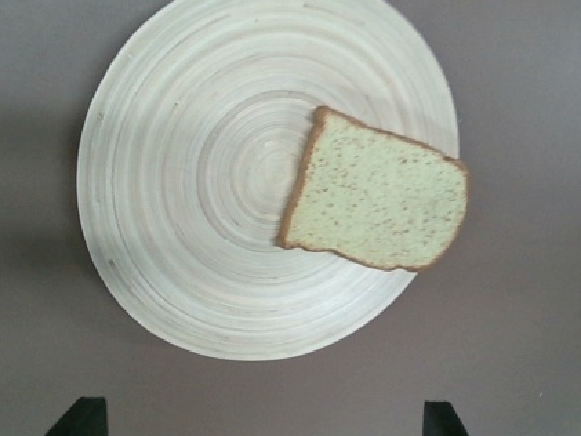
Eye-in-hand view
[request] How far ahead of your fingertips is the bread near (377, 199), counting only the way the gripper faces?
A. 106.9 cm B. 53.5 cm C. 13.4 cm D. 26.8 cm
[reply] D. 26.8 cm
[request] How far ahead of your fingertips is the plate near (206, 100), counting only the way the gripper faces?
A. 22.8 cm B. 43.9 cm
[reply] A. 22.8 cm
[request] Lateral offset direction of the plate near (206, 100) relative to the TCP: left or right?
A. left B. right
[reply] A. left
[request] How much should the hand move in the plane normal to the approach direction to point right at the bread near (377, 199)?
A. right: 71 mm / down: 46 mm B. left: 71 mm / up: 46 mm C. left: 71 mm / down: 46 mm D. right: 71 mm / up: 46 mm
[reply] D. right: 71 mm / up: 46 mm
